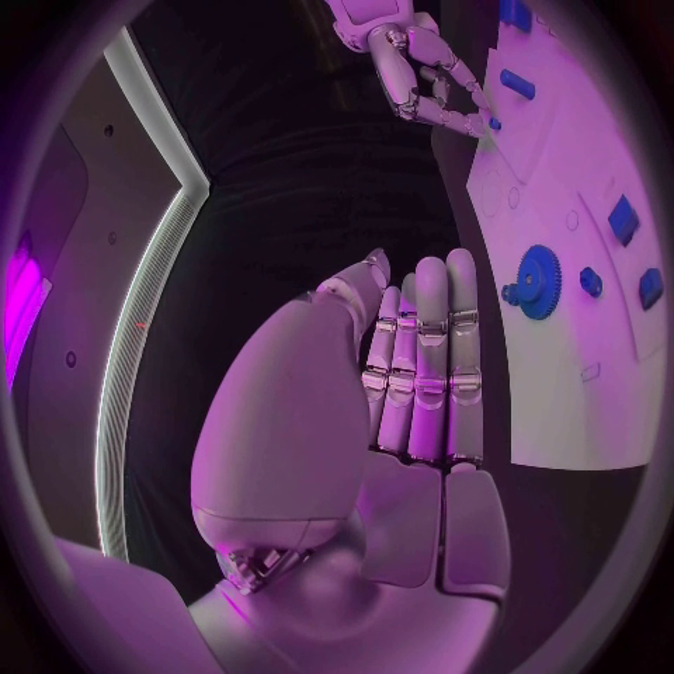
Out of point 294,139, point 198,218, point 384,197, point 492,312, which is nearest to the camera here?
point 492,312

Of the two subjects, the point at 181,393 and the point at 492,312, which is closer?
the point at 492,312

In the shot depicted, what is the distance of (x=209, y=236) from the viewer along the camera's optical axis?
96.3 cm

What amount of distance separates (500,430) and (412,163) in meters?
0.909

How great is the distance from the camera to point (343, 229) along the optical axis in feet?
2.289

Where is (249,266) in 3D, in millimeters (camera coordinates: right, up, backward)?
(-409, 259, -781)

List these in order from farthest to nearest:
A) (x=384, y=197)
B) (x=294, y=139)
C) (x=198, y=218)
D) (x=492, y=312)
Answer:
(x=198, y=218), (x=294, y=139), (x=384, y=197), (x=492, y=312)

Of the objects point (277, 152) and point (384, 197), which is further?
point (277, 152)

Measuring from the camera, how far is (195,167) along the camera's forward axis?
3.581 feet

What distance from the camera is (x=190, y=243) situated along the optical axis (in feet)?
3.401

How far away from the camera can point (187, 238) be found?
1083 millimetres

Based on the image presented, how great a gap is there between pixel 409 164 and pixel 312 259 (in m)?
0.577

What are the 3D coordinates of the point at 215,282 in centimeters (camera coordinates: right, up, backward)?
(-62.7, 22.1, -82.8)

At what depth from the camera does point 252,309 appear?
71.9 centimetres

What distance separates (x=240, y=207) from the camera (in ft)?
3.052

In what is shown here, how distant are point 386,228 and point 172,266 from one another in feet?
4.554

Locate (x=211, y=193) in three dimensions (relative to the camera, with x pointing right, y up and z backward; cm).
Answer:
(-102.0, 92.1, -114.0)

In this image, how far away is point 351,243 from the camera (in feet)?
2.216

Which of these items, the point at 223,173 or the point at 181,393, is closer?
the point at 181,393

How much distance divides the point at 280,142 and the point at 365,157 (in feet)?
1.878

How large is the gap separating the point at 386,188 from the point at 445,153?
365 millimetres

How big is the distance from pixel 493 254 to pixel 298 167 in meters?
1.029

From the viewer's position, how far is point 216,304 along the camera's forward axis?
787 mm
